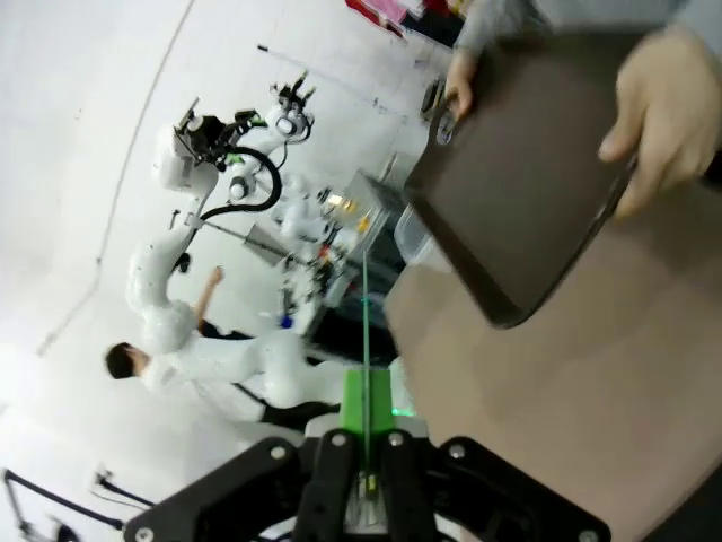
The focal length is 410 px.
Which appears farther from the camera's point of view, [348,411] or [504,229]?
[504,229]

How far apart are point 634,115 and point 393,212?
1796 millimetres

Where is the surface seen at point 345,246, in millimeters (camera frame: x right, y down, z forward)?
(-73, -173, 2012)

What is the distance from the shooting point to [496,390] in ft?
1.997

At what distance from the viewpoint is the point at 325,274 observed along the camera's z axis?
2.251 metres

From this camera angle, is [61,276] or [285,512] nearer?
[285,512]

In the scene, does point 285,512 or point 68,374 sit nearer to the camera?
point 285,512

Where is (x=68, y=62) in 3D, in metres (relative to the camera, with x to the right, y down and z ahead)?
(-2.427, -1.815, 2.363)

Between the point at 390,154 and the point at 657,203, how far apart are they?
299.4cm

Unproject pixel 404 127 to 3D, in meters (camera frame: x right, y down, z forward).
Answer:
(0.363, -1.274, 3.169)

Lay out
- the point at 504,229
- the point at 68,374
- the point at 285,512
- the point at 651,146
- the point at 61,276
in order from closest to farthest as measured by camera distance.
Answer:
the point at 285,512, the point at 651,146, the point at 504,229, the point at 68,374, the point at 61,276

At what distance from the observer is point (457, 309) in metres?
0.802

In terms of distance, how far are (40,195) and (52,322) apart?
117.4 cm

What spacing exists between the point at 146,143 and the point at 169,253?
2.535 meters

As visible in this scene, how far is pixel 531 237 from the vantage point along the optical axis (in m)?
0.353

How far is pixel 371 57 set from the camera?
285.4cm

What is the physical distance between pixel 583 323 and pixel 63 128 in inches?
148.76

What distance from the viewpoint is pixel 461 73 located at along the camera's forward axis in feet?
1.770

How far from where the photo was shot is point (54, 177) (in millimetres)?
2764

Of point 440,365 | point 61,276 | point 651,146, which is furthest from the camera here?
point 61,276

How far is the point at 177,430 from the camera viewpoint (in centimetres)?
267.0

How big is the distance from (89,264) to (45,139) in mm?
1247

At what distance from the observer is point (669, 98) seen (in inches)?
7.52
